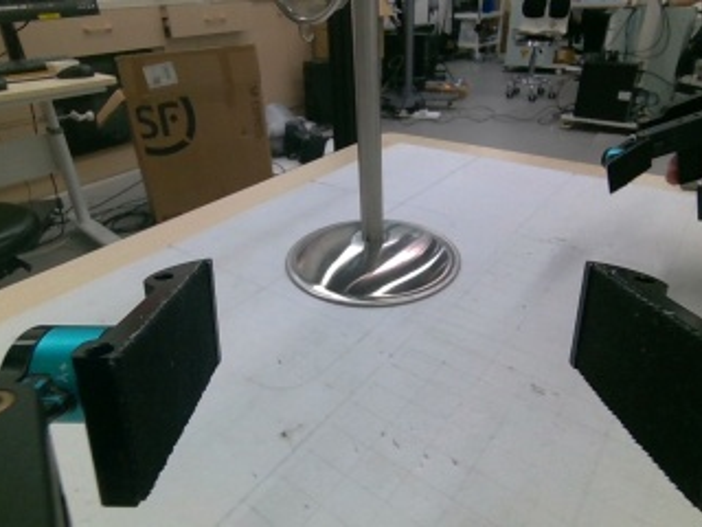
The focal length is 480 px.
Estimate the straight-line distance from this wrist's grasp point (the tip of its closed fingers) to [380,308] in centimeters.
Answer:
24.0

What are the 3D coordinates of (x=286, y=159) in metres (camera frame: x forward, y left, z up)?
(2.598, 0.354, 0.568)

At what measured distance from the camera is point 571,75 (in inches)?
153.01

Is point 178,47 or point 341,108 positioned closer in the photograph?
point 341,108

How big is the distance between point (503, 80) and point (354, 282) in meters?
4.614

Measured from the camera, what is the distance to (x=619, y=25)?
9.709 feet

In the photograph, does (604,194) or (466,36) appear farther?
(466,36)

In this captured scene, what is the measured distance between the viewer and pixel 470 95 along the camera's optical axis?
390.7cm

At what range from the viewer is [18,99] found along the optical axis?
4.194ft

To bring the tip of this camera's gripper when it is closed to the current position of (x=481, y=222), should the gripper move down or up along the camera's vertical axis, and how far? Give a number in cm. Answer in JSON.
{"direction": "up", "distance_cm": 4.7}

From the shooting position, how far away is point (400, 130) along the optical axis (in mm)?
3114

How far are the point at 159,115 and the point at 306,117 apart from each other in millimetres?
1644

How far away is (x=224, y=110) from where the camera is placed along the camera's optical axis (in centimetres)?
188.9

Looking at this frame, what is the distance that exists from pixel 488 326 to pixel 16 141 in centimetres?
192.1

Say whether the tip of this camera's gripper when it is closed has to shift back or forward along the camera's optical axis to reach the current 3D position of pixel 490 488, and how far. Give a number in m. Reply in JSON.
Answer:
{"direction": "forward", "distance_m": 0.112}

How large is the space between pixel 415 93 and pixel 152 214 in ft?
7.599

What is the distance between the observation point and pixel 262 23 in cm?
297.4

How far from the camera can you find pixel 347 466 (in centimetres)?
23.8

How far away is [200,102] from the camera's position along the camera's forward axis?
72.14 inches

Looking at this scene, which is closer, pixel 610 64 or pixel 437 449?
pixel 437 449

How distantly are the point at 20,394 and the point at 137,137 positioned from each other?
1956 millimetres

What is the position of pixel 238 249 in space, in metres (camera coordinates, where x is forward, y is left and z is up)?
(0.440, 0.104, 0.013)

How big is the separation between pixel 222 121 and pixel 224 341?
1.752m

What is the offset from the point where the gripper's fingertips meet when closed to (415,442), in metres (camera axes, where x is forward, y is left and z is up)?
(0.136, -0.025, -0.086)

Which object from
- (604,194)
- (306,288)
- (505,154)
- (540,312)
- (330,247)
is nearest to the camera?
(540,312)

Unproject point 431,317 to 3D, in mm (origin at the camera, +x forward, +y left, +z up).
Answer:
(341, -57, -38)

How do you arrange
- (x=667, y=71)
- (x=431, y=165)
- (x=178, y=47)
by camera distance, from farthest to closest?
(x=667, y=71)
(x=178, y=47)
(x=431, y=165)
